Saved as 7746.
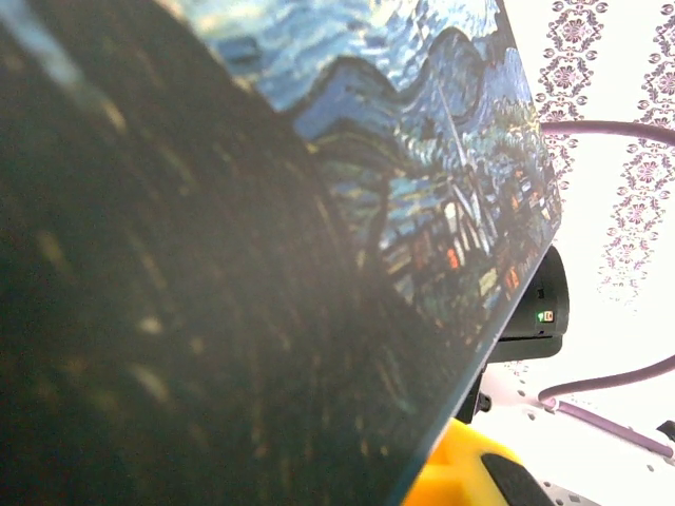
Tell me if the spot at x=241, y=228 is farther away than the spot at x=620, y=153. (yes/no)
no
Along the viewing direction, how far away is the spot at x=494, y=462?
6.1cm
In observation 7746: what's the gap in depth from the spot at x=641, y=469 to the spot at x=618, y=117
28.2cm
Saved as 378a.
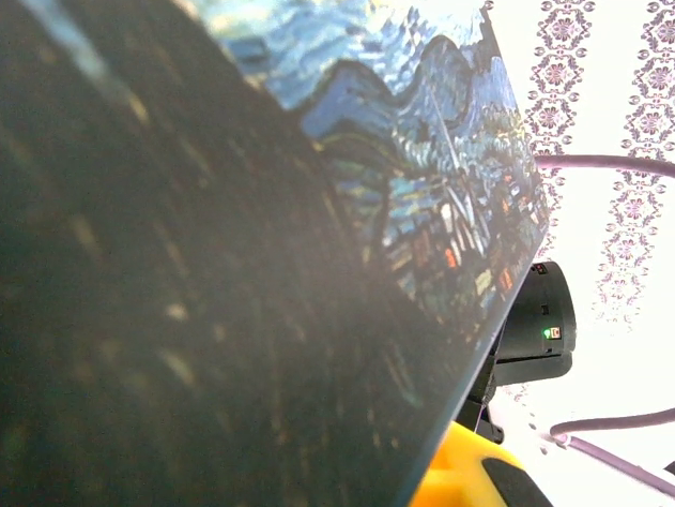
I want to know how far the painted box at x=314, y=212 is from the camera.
5.5cm
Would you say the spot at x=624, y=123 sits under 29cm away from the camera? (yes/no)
no
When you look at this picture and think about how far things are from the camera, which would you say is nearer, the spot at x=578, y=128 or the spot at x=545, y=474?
the spot at x=545, y=474
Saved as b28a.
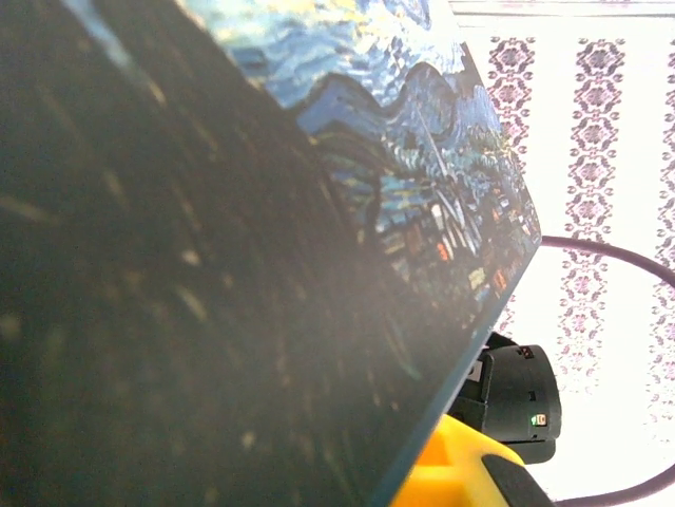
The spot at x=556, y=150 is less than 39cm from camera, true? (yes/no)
no
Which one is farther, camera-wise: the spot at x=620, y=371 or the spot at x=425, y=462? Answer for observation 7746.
the spot at x=620, y=371
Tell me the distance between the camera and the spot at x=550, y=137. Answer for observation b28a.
65.6cm
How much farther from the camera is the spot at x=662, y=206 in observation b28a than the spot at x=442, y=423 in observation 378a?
56.5cm
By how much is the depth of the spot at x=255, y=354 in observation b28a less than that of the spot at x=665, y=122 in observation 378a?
54.5cm
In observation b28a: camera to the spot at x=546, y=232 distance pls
65.4cm
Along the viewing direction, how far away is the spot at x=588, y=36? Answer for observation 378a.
59.0cm
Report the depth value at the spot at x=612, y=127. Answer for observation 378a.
60.0cm
